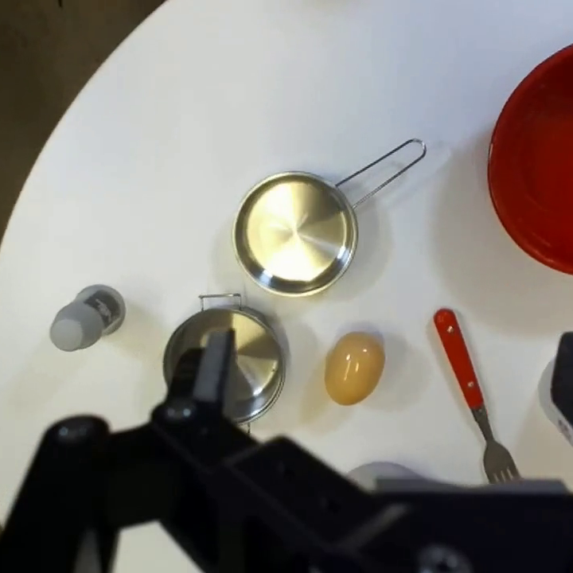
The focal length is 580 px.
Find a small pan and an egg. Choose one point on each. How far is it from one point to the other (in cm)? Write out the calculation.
Small pan: pixel (294, 234), depth ≈ 49.1 cm
Egg: pixel (355, 368), depth ≈ 48.7 cm
Gap across the image ≈ 12.3 cm
Depth gap = 49.1 - 48.7 = 0.4 cm
Distance = √(gap across the image² + depth gap²) = √(12.3² + 0.4²) = 12.3 cm
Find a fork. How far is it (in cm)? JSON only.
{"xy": [461, 366], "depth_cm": 49.2}
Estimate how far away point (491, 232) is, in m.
0.48
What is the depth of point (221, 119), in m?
0.48
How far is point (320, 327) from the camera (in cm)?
51.1
